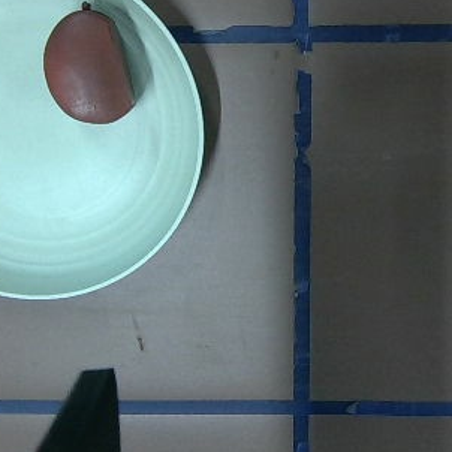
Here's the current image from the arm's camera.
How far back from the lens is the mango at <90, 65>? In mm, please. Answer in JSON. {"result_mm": 365}
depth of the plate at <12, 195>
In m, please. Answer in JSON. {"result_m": 0.422}
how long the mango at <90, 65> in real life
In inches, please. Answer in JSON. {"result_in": 2.4}
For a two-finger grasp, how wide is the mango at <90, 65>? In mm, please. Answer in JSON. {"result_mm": 42}
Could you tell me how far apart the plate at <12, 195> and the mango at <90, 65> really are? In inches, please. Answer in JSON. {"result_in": 4.4}
